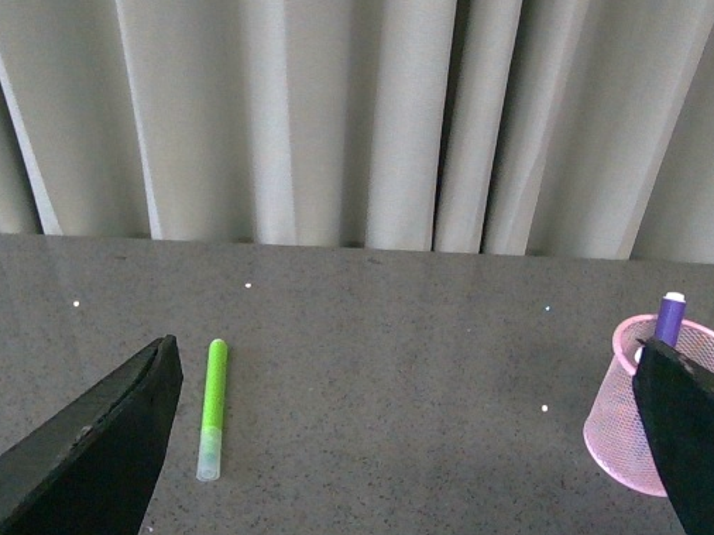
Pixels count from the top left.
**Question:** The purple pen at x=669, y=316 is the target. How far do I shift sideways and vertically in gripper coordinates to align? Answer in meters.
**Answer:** right 0.214 meters and down 0.172 meters

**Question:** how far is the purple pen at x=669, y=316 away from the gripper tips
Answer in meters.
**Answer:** roughly 0.362 meters

